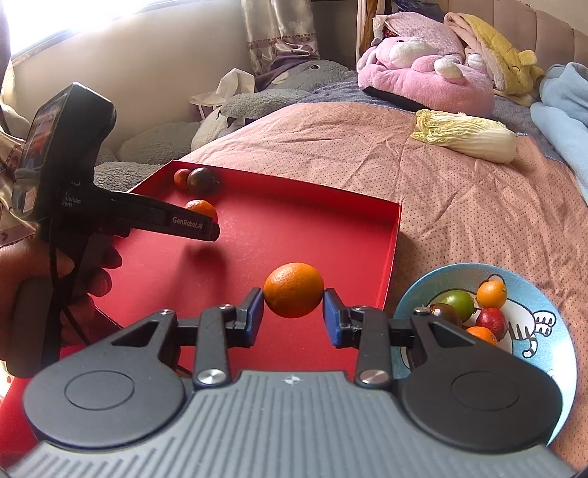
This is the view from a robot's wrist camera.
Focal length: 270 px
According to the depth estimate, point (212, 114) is 1006mm from the camera.
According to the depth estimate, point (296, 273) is 135mm from the camera.
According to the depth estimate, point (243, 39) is 1318mm from the camera.
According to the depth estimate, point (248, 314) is 103mm from the camera.
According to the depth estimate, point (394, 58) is 564mm from the camera.
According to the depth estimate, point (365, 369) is 60mm from the camera.
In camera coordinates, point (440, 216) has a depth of 315mm.
